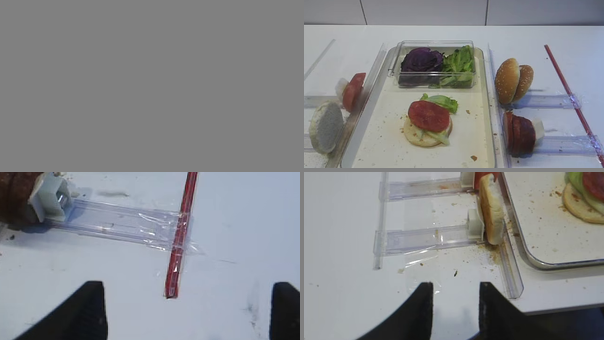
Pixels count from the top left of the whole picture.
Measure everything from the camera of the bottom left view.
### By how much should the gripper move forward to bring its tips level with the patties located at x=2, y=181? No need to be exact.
Roughly 0.18 metres ahead of the tips.

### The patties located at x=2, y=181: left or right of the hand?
Left!

